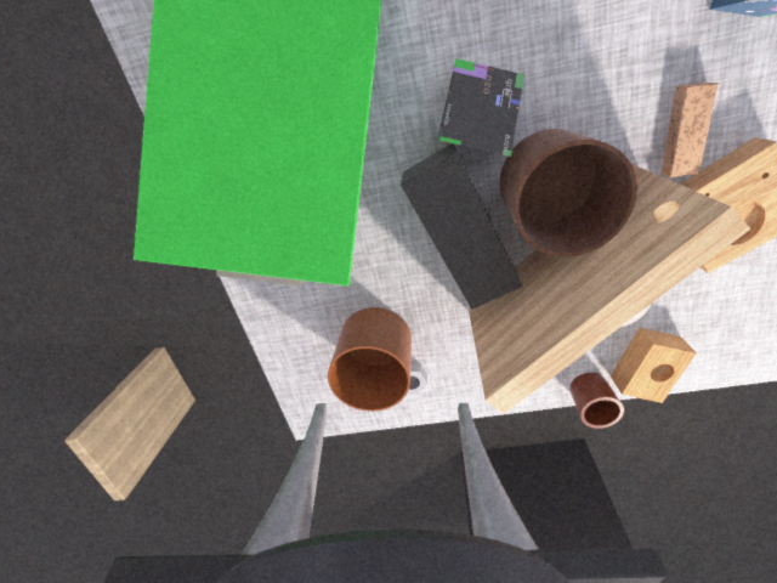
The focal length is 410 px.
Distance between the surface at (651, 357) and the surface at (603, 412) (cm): 8.4
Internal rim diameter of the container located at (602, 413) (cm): 3.7
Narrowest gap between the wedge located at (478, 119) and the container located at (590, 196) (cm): 0.7
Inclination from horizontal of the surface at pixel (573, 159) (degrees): 0
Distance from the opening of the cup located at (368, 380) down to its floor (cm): 6.8
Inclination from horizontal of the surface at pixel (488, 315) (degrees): 90
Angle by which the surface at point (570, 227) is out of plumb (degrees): 1
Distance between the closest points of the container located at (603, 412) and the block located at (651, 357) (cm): 0.5
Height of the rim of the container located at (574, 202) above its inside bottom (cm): 6.8
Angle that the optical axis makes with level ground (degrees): 62
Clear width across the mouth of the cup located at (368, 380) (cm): 7.5
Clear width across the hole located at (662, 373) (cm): 2.4
